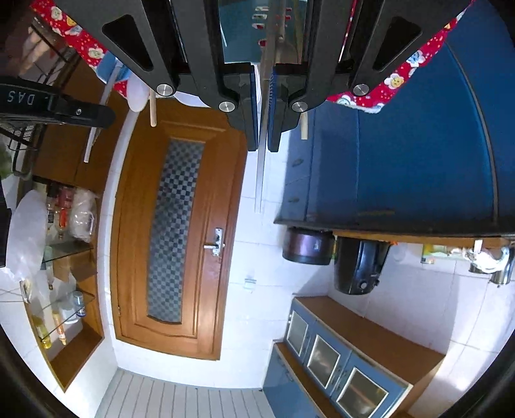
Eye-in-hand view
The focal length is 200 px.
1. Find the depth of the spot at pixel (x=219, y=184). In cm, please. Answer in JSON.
{"estimate_cm": 126.6}
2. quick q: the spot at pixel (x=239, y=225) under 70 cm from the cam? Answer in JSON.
{"estimate": false}
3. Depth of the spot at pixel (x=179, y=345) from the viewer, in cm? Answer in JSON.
{"estimate_cm": 108.2}
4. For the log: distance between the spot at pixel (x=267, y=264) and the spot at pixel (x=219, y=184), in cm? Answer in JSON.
{"estimate_cm": 62.8}
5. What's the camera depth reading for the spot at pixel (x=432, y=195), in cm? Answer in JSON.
{"estimate_cm": 32.8}
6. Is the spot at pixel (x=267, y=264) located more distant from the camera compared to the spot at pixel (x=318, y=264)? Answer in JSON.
{"estimate": true}
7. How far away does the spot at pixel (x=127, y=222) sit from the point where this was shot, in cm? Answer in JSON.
{"estimate_cm": 110.8}
